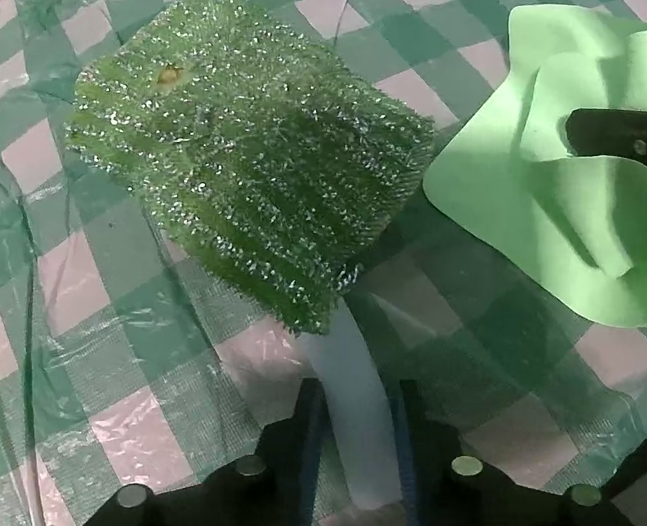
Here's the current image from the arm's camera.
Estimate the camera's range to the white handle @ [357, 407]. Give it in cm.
The white handle @ [357, 407] sits about 11 centimeters away.
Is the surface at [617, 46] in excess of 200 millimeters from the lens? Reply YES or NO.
NO.
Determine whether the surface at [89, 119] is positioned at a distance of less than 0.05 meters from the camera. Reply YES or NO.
NO.
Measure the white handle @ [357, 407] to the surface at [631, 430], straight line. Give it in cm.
Roughly 11 centimeters.
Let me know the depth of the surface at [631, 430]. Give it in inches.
The depth is 4 inches.
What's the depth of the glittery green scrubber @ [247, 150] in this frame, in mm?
Around 96 millimeters.
